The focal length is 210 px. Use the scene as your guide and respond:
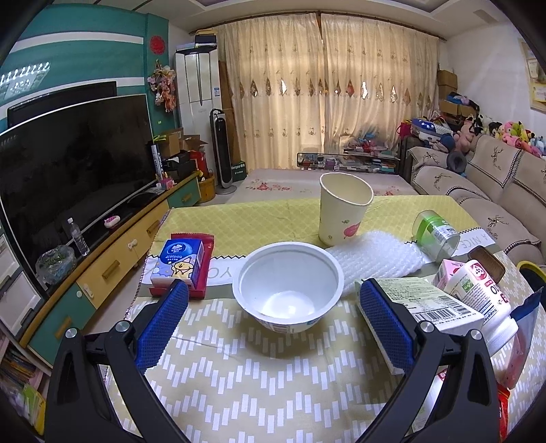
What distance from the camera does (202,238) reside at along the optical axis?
0.289 meters

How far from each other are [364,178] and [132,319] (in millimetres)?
2238

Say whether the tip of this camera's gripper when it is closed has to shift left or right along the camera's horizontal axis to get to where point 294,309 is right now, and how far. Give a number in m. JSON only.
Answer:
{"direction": "right", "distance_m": 0.023}

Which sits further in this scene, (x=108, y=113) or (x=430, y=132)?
(x=430, y=132)

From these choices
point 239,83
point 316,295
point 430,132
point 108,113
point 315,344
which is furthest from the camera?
point 239,83

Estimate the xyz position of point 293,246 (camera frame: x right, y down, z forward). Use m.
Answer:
(0.022, 0.021, 0.206)

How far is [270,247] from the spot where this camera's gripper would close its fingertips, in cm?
7.6

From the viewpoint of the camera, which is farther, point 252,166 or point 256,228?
point 252,166

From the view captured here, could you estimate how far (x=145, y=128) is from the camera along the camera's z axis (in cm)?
145.5

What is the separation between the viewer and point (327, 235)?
0.270 meters

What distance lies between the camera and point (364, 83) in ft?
6.540

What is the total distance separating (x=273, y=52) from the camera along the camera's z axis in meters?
1.962

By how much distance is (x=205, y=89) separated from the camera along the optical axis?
6.374 feet

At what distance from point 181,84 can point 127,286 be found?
2.086 m

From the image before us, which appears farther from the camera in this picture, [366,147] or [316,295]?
[366,147]

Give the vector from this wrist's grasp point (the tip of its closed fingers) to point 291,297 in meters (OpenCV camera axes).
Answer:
(0.022, 0.041, 0.078)

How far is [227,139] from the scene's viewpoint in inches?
84.82

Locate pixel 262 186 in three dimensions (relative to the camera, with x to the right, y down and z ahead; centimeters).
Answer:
(-7.8, -36.2, 196.5)

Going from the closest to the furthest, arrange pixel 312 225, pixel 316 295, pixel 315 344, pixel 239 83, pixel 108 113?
pixel 315 344 < pixel 316 295 < pixel 312 225 < pixel 108 113 < pixel 239 83

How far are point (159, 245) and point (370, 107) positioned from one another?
280.6 cm

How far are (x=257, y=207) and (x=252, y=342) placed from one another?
0.718 feet

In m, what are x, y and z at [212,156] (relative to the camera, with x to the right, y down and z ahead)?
(-0.671, -0.781, 2.260)

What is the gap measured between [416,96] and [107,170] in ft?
11.188

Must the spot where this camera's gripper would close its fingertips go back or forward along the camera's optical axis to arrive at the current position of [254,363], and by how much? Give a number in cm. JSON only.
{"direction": "forward", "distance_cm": 2.0}

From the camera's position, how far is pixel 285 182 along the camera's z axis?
2.028 metres

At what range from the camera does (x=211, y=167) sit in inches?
90.57

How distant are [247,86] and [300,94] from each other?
69.3 centimetres
